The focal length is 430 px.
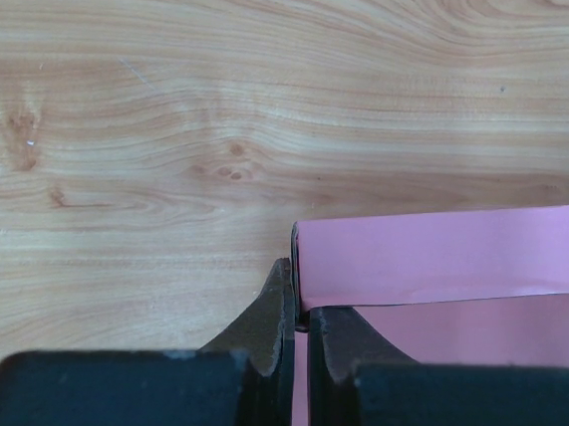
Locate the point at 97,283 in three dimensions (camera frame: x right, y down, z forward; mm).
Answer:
(-78, 30, 184)

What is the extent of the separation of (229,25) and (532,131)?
144 mm

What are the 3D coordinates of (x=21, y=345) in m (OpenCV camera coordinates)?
(-0.109, 0.055, 0.181)

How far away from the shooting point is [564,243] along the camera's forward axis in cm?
10.7

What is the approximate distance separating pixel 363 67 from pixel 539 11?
0.088m

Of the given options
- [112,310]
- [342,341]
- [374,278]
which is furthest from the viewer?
[112,310]

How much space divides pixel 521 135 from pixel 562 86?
0.103 feet

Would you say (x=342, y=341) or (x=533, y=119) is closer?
(x=342, y=341)

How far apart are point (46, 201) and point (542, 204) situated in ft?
0.710

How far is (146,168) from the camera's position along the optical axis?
18.7 centimetres

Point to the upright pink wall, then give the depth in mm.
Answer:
(494, 251), 107 mm

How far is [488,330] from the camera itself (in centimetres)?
18.1

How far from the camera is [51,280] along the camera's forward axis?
0.184 metres

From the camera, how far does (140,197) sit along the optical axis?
187 millimetres

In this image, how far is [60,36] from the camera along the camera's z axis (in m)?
0.192

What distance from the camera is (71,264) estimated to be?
0.184 metres

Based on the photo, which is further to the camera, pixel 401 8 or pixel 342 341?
pixel 401 8

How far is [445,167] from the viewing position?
0.188m
